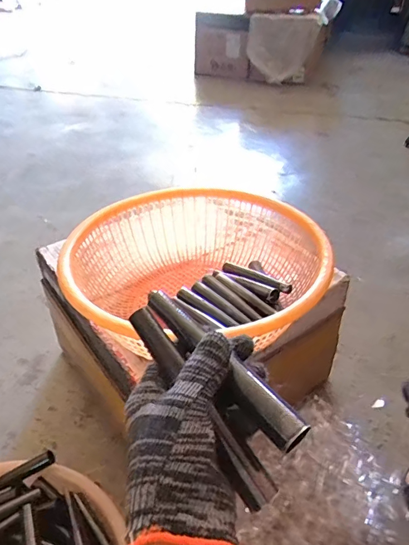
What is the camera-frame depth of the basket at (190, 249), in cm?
71.2
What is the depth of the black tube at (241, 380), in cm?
29.6
